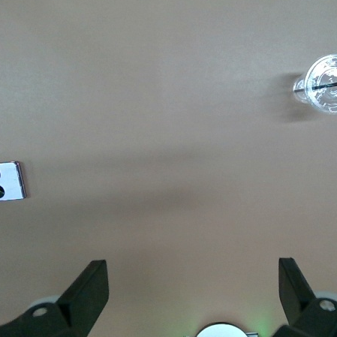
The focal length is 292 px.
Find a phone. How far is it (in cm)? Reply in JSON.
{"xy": [4, 182], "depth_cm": 63.8}
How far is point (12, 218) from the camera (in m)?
0.673
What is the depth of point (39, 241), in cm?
68.2
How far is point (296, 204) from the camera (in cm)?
65.9
